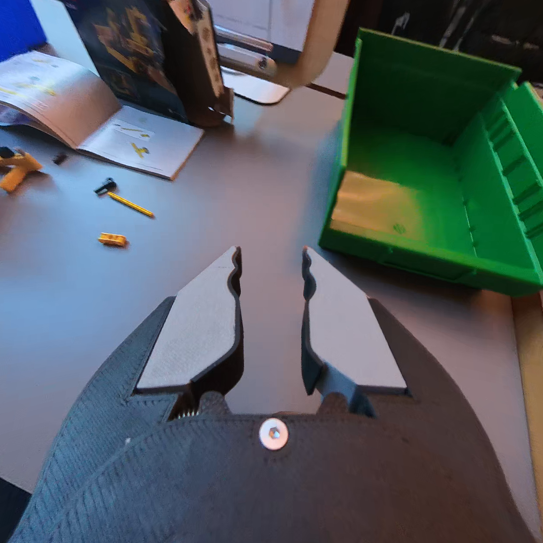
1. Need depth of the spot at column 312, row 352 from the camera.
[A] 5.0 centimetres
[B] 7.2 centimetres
B
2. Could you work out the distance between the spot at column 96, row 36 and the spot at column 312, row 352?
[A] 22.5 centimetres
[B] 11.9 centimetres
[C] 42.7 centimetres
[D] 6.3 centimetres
C
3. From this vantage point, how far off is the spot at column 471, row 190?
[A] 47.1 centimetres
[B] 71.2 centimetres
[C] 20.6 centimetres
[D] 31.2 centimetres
D
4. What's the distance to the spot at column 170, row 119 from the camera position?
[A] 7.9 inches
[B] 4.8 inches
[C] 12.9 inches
C
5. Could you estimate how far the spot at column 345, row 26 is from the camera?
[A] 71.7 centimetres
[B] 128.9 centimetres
B
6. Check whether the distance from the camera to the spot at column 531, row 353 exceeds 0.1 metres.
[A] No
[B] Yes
B
